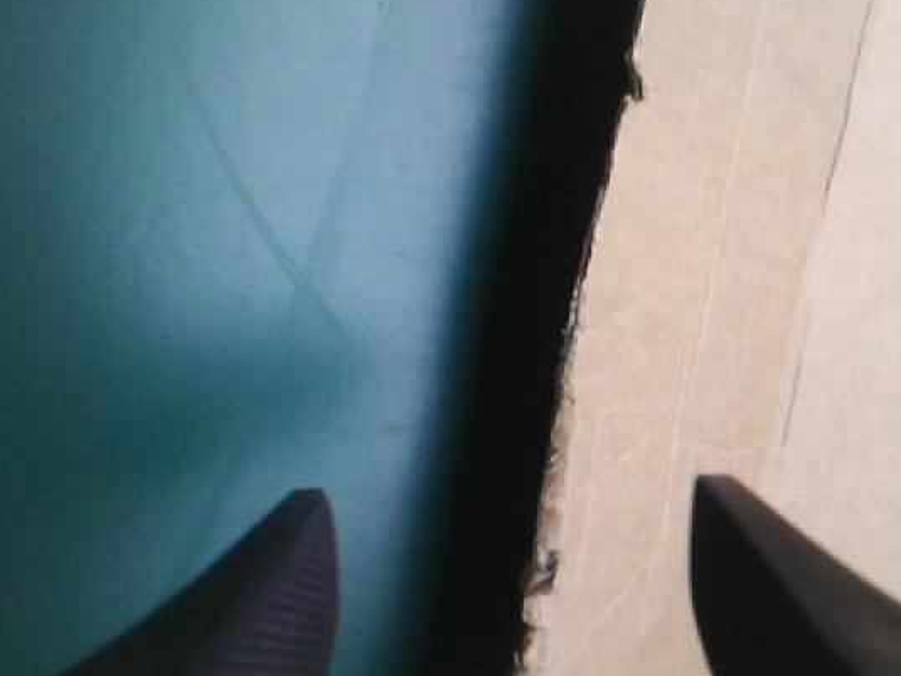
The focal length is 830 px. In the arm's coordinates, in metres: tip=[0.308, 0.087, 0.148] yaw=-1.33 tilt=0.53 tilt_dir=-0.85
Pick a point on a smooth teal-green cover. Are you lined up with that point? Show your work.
Smooth teal-green cover: pixel (238, 162)
Spot straight below the gripper: (358, 433)
Gap right in the image ~ -0.022 m
Gap up in the image ~ 0.059 m
Image right, in the arm's axes = (cos(yaw), sin(yaw)) = (cos(-1.33), sin(-1.33)) = (0.238, -0.971)
Image up, in the arm's axes = (-sin(yaw), cos(yaw)) = (0.971, 0.238)
Move = gap right * image right + gap up * image up = -0.022 * (0.238, -0.971) + 0.059 * (0.971, 0.238) = (0.052, 0.035) m
Target = tip + move = (0.308, 0.087) + (0.052, 0.035) = (0.360, 0.122) m
Distance to move = sqrt(0.052**2 + 0.035**2) = 0.063 m
Lined up (within 0.02 m)? 0.063 >= 0.02, so no
